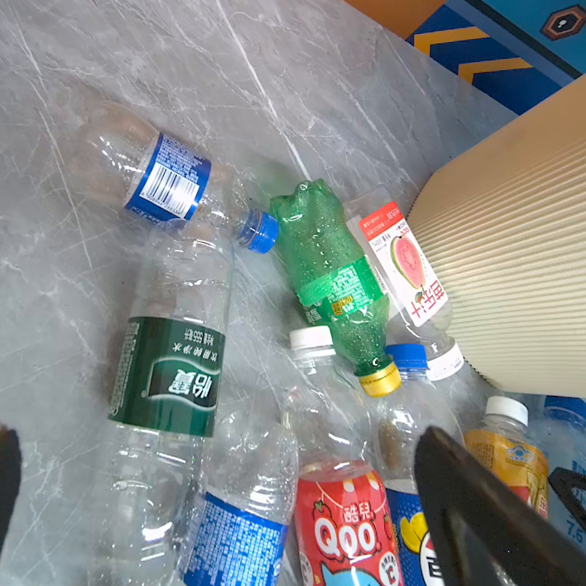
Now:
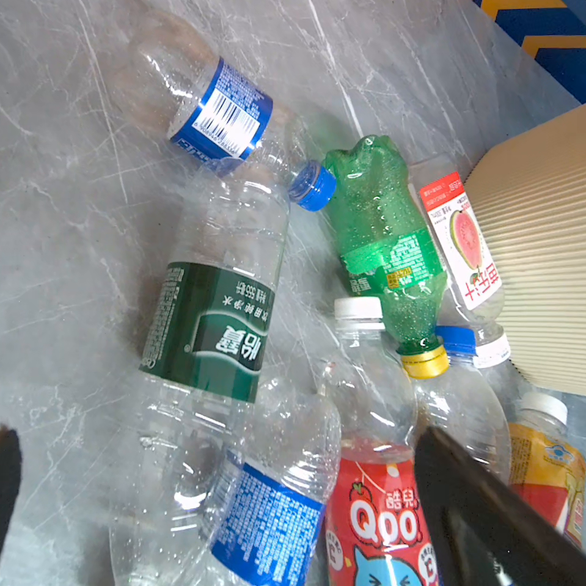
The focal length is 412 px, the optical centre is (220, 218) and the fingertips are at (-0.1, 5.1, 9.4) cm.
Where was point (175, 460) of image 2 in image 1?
[142, 498]
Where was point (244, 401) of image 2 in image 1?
[200, 436]
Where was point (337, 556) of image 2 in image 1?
[309, 575]
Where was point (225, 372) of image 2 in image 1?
[182, 412]
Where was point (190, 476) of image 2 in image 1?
[151, 509]
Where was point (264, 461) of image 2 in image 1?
[225, 490]
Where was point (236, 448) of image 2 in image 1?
[196, 481]
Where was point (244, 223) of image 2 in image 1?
[192, 275]
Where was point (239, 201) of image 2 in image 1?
[188, 255]
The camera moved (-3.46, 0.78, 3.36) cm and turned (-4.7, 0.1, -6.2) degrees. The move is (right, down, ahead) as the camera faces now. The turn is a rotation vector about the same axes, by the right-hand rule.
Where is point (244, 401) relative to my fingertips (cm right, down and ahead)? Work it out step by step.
In image 1: (200, 436)
Lens distortion: small
Without the rotation = (200, 436) rotated by (4.7, -0.1, 6.2) degrees = (179, 391)
Parallax in x = 179 - 244 = -65 px
Pixels from centre = 179 - 220 = -41 px
Depth = (focal length × move right - pixels from centre × move ahead) / parallax = (412 × (-3.46) - (-41) × 3.36) / (-65) = (-1425.52 - (-137.76)) / (-65) = -1287.76 / (-65) = 19.8 cm
Right of the camera ≈ 1.2 cm
Down from the camera ≈ 8.3 cm
Offset = (right, down, depth) - fingertips = (1.2, 8.3, 19.8) - (-0.1, 5.1, 9.4) = (1.3, 3.2, 10.4) cm
Between the fingers? no
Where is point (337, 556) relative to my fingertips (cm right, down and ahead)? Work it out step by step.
In image 1: (309, 575)
Lens distortion: small
Without the rotation = (309, 575) rotated by (4.7, -0.1, 6.2) degrees = (268, 526)
Parallax in x = 268 - 337 = -69 px
Pixels from centre = 268 - 220 = 48 px
Depth = (focal length × move right - pixels from centre × move ahead) / parallax = (412 × (-3.46) - 48 × 3.36) / (-69) = (-1425.52 - 161.28) / (-69) = -1586.8 / (-69) = 23.0 cm
Right of the camera ≈ 6.6 cm
Down from the camera ≈ 17.7 cm
Offset = (right, down, depth) - fingertips = (6.6, 17.7, 23.0) - (-0.1, 5.1, 9.4) = (6.7, 12.6, 13.6) cm
Between the fingers? no
